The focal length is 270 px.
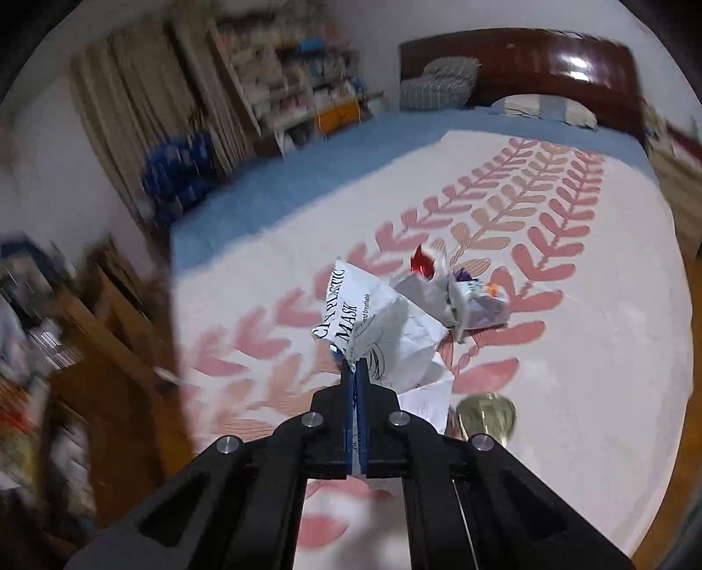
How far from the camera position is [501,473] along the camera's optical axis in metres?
0.053

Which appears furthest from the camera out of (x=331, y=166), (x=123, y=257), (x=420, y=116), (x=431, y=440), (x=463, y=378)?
(x=123, y=257)

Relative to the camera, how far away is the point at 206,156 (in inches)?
56.32

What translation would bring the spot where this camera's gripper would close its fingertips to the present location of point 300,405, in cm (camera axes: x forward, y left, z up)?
(10.9, 4.8, -6.3)

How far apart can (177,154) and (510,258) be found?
1826mm

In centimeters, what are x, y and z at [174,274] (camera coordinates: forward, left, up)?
(67.7, 52.4, 7.5)

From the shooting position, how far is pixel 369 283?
134 millimetres

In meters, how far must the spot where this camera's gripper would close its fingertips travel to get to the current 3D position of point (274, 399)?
0.157

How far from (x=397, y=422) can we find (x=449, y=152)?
877mm

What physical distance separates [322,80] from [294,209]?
205.7 cm

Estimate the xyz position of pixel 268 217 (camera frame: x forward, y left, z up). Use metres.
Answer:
(0.748, 0.244, 0.245)

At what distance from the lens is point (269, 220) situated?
0.727m

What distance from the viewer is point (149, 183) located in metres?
1.257

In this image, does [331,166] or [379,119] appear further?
[379,119]

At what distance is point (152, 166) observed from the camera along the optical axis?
1.210m

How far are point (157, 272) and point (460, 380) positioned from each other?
8.897 feet

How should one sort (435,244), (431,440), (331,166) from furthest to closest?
(331,166) → (435,244) → (431,440)

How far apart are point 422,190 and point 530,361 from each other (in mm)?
467

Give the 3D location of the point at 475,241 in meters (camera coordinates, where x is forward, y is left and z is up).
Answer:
(0.382, -0.193, 0.091)

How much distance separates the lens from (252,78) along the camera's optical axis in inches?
59.49

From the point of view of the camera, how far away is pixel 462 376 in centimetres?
22.6

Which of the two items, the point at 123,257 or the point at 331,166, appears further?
the point at 123,257

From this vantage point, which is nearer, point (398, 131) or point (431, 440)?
point (431, 440)

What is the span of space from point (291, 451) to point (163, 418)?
147.4 centimetres

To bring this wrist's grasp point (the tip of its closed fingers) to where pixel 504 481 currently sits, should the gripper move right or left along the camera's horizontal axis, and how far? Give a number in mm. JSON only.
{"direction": "right", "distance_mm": 40}

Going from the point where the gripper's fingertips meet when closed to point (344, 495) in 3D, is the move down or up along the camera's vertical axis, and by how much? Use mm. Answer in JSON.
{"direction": "down", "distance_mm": 110}

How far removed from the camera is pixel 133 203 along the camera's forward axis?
1.604 metres
